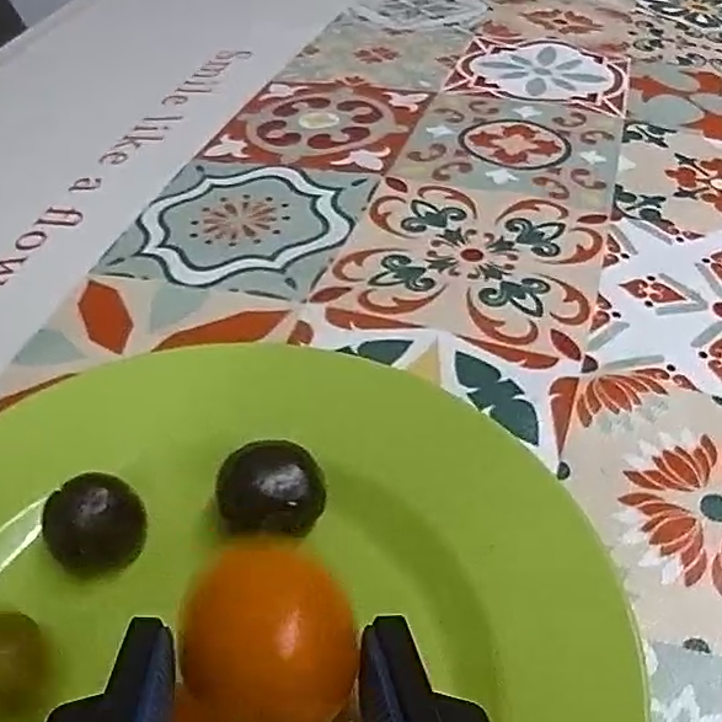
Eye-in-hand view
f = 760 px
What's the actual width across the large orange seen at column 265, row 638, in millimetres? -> 30 millimetres.
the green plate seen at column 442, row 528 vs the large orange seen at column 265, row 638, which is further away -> The green plate.
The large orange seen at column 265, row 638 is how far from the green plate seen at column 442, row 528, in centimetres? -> 9.1 centimetres.
